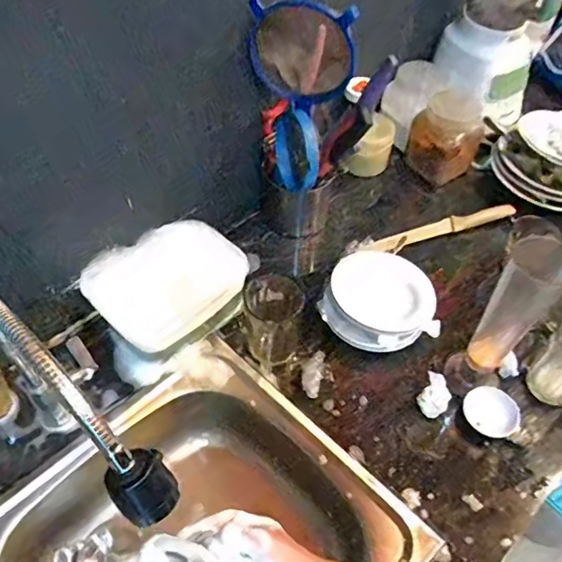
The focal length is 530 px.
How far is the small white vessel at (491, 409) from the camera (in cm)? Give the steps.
Endpoints: (461, 411), (520, 411)
Actual size: about 7.7 cm
Apparent size = 520 - 461 = 59 px
Distance from the camera = focal length * actual size / apparent size = 530 * 7.7 / 59 = 69.2 cm
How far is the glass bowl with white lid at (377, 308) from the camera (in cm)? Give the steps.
Endpoints: (317, 302), (437, 302)
Actual size: about 17.1 cm
Apparent size = 437 - 317 = 120 px
Distance from the camera = focal length * actual size / apparent size = 530 * 17.1 / 120 = 75.5 cm
